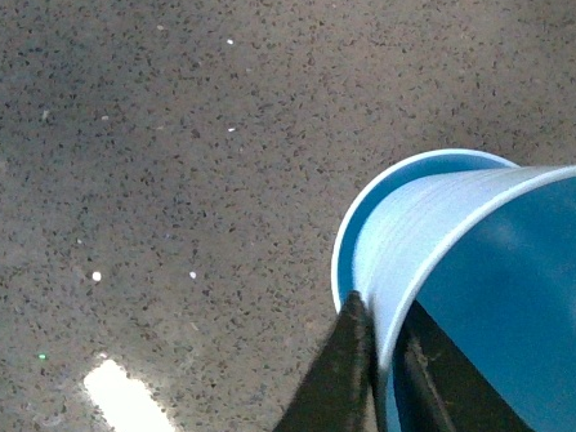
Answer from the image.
- quick check: the spot at x=474, y=374 or the spot at x=434, y=127 closer to cam?
A) the spot at x=474, y=374 B) the spot at x=434, y=127
- A) the spot at x=474, y=374
- How far away from the viewer does the spot at x=49, y=333 sit?
A) 0.423 metres B) 0.240 metres
- B) 0.240 metres
- What's the z-distance of the spot at x=205, y=257 from the camera?
A) 0.147 metres B) 0.238 metres
- B) 0.238 metres
- Depth of the spot at x=262, y=173 from the viewer?
A) 0.237 metres B) 0.463 metres
- A) 0.237 metres
- Camera distance of the spot at x=119, y=346?
A) 0.123 metres B) 0.033 metres C) 0.239 metres D) 0.063 metres
- C) 0.239 metres
- Quick check: how far is the spot at x=474, y=374 from the spot at x=119, y=346?
A) 0.045 metres B) 0.095 metres C) 0.197 metres D) 0.022 metres
- C) 0.197 metres
